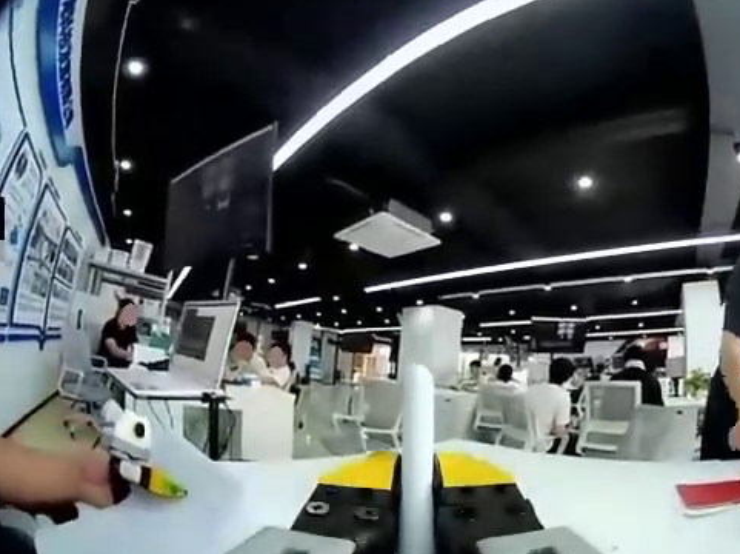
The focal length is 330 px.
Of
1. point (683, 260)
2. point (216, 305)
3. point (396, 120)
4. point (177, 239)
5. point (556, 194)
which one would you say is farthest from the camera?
point (683, 260)

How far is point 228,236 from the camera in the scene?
0.821 metres

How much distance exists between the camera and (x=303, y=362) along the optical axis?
17.820 ft

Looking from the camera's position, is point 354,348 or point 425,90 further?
point 354,348

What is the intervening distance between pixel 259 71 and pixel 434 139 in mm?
1556

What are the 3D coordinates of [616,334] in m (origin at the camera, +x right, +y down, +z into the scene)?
(4.530, 0.988, 4.682)

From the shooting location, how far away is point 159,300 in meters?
4.152

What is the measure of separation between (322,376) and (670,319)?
6.475 meters

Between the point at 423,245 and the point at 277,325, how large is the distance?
11.366 feet

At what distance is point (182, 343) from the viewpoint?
0.891 metres

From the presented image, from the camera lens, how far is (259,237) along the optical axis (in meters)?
0.763

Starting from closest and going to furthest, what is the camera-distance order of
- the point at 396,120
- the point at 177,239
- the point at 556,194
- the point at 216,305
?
the point at 216,305 < the point at 177,239 < the point at 396,120 < the point at 556,194

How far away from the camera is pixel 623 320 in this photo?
14.835ft

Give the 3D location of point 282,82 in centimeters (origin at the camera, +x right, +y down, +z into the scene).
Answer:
(-71.2, -148.4, 209.5)

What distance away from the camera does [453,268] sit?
4804mm

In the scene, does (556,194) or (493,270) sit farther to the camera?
(493,270)

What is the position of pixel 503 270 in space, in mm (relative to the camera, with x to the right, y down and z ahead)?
(2027, -131, 4654)

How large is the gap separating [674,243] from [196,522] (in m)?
4.497

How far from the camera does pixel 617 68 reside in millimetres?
1430

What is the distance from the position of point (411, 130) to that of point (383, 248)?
1.668m

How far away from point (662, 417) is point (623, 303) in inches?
224.52

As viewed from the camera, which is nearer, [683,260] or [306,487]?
[306,487]

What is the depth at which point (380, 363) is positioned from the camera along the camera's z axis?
5.243 meters
